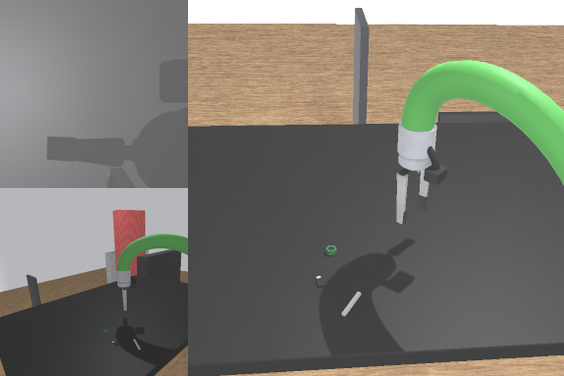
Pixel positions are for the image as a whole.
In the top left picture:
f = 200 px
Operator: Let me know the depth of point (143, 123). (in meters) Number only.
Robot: 0.176
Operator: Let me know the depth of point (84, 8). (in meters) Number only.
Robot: 0.168
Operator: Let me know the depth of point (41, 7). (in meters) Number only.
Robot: 0.164
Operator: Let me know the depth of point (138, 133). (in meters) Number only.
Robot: 0.176
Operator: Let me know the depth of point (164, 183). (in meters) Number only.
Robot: 0.180
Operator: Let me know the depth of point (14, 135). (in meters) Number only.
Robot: 0.166
